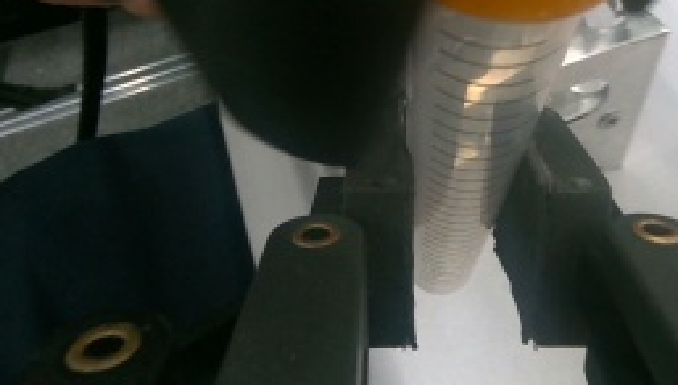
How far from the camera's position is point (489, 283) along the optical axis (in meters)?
0.205

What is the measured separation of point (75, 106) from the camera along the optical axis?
120.5cm

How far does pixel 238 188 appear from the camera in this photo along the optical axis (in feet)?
0.823

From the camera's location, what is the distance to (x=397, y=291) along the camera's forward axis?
83mm

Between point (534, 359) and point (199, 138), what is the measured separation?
0.743ft

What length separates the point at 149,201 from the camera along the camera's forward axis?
12.36 inches

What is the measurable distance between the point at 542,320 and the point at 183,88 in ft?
3.901

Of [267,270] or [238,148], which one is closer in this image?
[267,270]

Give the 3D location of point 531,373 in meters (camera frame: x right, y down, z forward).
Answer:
(0.063, 0.059, 0.186)

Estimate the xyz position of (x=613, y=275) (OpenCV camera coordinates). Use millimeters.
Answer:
(34, 10, 68)

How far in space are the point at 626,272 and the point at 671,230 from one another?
0.038 feet

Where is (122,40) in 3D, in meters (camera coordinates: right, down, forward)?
(-0.470, -0.335, 1.305)

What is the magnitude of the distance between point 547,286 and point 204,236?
240mm

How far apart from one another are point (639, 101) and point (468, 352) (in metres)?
0.104

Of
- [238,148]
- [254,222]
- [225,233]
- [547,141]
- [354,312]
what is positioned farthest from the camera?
[225,233]

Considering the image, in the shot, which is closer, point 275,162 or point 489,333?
point 489,333

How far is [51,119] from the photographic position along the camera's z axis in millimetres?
1203

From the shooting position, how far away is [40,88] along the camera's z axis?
122.3 centimetres

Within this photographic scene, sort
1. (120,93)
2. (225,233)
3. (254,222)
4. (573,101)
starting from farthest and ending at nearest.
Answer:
1. (120,93)
2. (225,233)
3. (254,222)
4. (573,101)

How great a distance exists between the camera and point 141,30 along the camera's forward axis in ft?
4.325

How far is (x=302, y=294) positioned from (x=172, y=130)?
0.998ft

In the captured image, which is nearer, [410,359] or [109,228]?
[410,359]

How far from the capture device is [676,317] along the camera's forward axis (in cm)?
5.6
